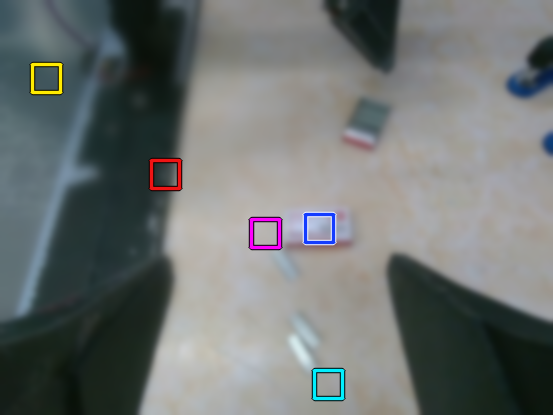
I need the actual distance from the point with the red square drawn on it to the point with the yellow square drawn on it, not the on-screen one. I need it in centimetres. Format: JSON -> {"value_cm": 24.7}
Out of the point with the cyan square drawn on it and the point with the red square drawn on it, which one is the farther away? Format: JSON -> {"value": "point with the red square drawn on it"}
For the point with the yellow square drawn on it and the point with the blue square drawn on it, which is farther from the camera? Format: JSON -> {"value": "point with the yellow square drawn on it"}
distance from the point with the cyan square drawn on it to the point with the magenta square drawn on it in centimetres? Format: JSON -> {"value_cm": 15.9}
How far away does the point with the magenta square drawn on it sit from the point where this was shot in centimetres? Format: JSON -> {"value_cm": 40.8}
